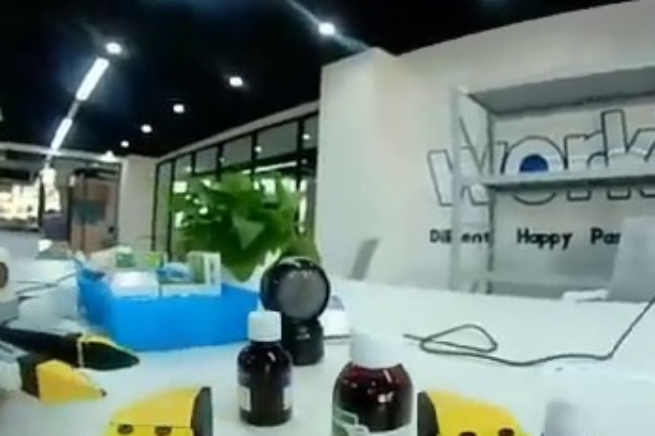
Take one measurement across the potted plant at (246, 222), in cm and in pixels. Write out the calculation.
Real size ≈ 28.4 cm
Edge pixels: (181, 246), (297, 205)
Apparent size = sqrt((297 - 181)^2 + (246 - 205)^2) = 123 px
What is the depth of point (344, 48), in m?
3.584
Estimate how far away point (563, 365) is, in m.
0.416
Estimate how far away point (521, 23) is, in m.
2.582
